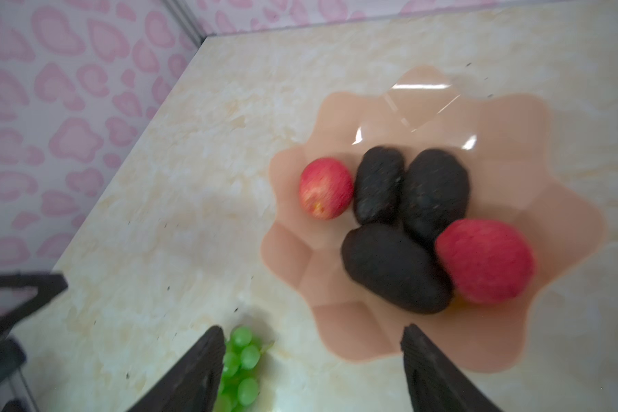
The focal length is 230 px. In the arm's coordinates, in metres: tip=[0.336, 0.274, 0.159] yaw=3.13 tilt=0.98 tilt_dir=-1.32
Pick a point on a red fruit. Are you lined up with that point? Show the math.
Red fruit: at (482, 249)
Where the gripper would land if lowered vertically: (353, 333)
Error right in the picture ≈ 0.090 m
Error up in the picture ≈ 0.043 m
Picture right, in the arm's axes = (cos(yaw), sin(yaw)) = (cos(3.13), sin(3.13)) = (-1.000, 0.012)
Picture up, in the arm's axes = (-sin(yaw), cos(yaw)) = (-0.012, -1.000)
Move = error right × picture right + error up × picture up = 0.090 × (-1.000, 0.012) + 0.043 × (-0.012, -1.000) = (-0.091, -0.042) m
Goal = tip + move = (0.336, 0.274) + (-0.091, -0.042) = (0.245, 0.232) m
Length of the move = √((-0.091)² + (-0.042)²) = 0.100 m
Lined up (within 0.02 m)? 0.100 ≥ 0.02, so no
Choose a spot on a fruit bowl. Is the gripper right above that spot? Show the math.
Fruit bowl: at (494, 132)
Where the gripper would land if lowered vertically: (353, 333)
Error right in the picture ≈ 0.136 m
Error up in the picture ≈ 0.147 m
Picture right, in the arm's axes = (cos(yaw), sin(yaw)) = (cos(3.13), sin(3.13)) = (-1.000, 0.012)
Picture up, in the arm's axes = (-sin(yaw), cos(yaw)) = (-0.012, -1.000)
Move = error right × picture right + error up × picture up = 0.136 × (-1.000, 0.012) + 0.147 × (-0.012, -1.000) = (-0.138, -0.145) m
Goal = tip + move = (0.336, 0.274) + (-0.138, -0.145) = (0.198, 0.129) m
Length of the move = √((-0.138)² + (-0.145)²) = 0.200 m
Lined up (within 0.02 m)? 0.200 ≥ 0.02, so no
